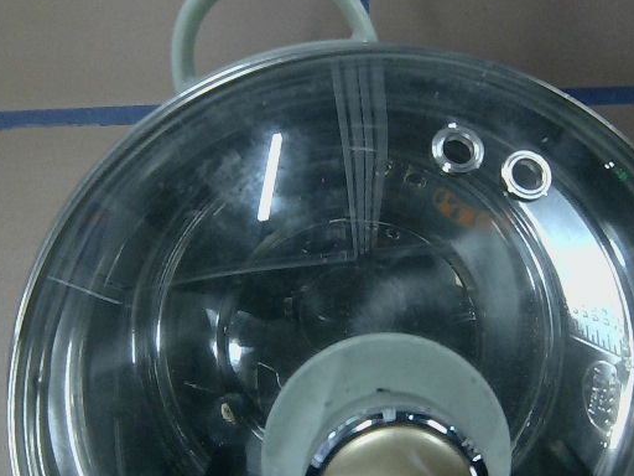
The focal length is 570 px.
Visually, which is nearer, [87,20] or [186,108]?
[186,108]

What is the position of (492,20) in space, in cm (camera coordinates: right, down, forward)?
(9.6, -11.9, 31.3)

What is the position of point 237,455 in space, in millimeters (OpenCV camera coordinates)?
(-20, 54, 143)

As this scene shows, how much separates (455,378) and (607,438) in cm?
10.0

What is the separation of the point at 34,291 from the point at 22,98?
176 mm

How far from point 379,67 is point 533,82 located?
0.050 metres

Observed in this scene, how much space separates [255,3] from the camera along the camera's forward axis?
31.4cm

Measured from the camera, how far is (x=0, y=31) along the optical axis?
0.317 meters

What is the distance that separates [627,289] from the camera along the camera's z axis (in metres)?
0.198

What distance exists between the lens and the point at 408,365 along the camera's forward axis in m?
0.150

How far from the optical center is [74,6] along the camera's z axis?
12.45 inches

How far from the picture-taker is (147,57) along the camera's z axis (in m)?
0.317

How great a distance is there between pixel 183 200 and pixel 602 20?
10.02 inches

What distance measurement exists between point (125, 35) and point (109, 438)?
0.213 m

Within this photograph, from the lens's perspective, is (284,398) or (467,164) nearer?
(284,398)

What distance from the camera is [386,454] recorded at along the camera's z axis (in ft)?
0.428

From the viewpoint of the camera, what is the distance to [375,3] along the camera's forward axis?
31.4 cm

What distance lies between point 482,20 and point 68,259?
0.246m

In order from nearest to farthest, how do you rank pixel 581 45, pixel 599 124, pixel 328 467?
pixel 328 467
pixel 599 124
pixel 581 45

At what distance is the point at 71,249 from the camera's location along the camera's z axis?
189mm

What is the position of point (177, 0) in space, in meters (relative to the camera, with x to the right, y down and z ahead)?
(-0.074, -0.127, 0.315)

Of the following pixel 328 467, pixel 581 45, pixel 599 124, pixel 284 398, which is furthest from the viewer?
pixel 581 45

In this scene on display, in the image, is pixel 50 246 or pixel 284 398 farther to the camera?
pixel 50 246
